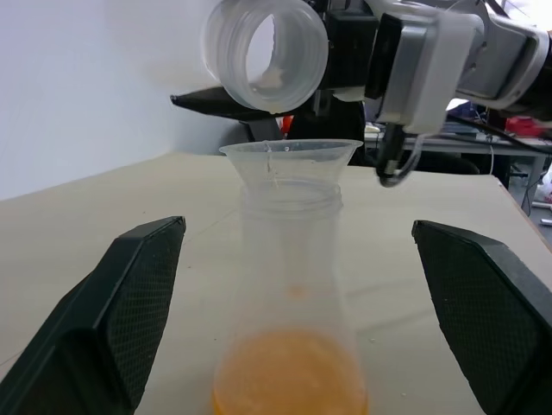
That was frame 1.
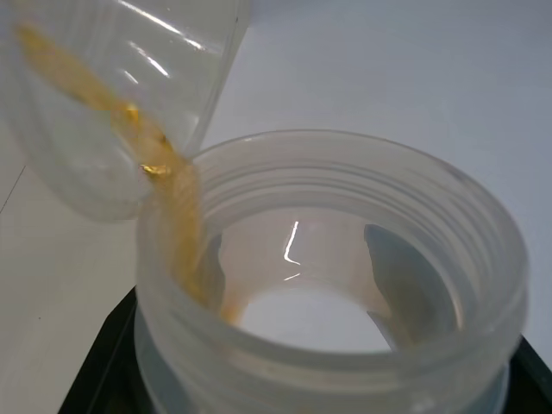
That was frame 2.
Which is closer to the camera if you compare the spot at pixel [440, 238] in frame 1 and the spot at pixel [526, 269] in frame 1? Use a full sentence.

Between the spot at pixel [440, 238] in frame 1 and the spot at pixel [526, 269] in frame 1, the one closer to the camera is the spot at pixel [526, 269] in frame 1.

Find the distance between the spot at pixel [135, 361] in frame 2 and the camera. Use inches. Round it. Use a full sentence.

The camera's distance to the spot at pixel [135, 361] in frame 2 comes out to 3 inches.

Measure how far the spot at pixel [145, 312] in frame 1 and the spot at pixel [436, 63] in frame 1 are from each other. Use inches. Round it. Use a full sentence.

From the spot at pixel [145, 312] in frame 1 to the spot at pixel [436, 63] in frame 1 it is 6 inches.

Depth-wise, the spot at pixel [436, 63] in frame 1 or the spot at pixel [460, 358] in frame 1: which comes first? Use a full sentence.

Of the two, the spot at pixel [436, 63] in frame 1 and the spot at pixel [460, 358] in frame 1, the one nearest the camera is the spot at pixel [460, 358] in frame 1.

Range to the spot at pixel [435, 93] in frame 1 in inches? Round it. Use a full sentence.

The spot at pixel [435, 93] in frame 1 sits 6 inches from the camera.

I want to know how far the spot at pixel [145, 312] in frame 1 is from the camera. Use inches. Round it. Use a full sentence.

The distance between the lens and the spot at pixel [145, 312] in frame 1 is 3 inches.

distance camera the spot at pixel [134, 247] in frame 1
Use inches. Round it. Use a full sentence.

Looking through the camera, the spot at pixel [134, 247] in frame 1 is about 3 inches away.

